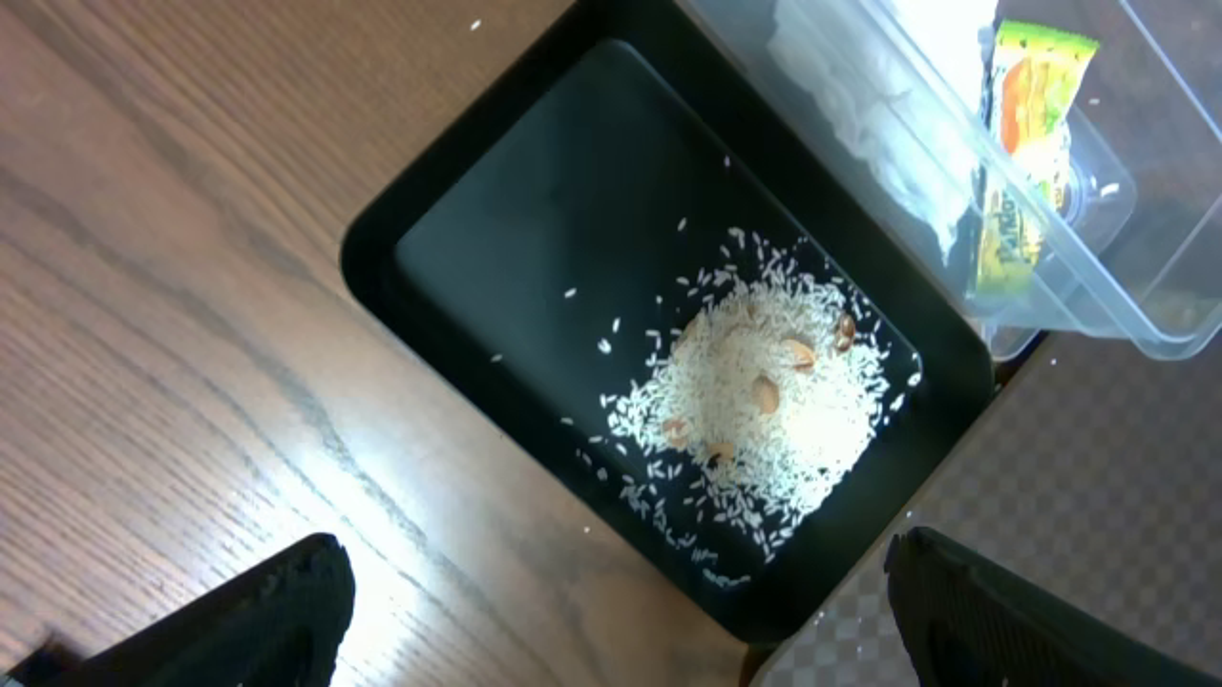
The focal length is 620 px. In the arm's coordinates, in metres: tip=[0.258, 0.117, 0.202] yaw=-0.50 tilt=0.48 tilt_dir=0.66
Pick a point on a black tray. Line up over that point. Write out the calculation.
Black tray: at (531, 210)
Spot straight below the gripper: (524, 407)
Error right in the picture ~ 0.003 m
Error up in the picture ~ 0.095 m
Picture right, in the arm's axes = (cos(yaw), sin(yaw)) = (cos(-0.50), sin(-0.50)) = (0.878, -0.479)
Picture up, in the arm's axes = (-sin(yaw), cos(yaw)) = (0.479, 0.878)
Move = error right * picture right + error up * picture up = 0.003 * (0.878, -0.479) + 0.095 * (0.479, 0.878) = (0.048, 0.082) m
Goal = tip + move = (0.258, 0.117) + (0.048, 0.082) = (0.306, 0.199) m
Distance to move = sqrt(0.048**2 + 0.082**2) = 0.095 m
Already lined up (within 0.02 m)? 0.095 >= 0.02, so no
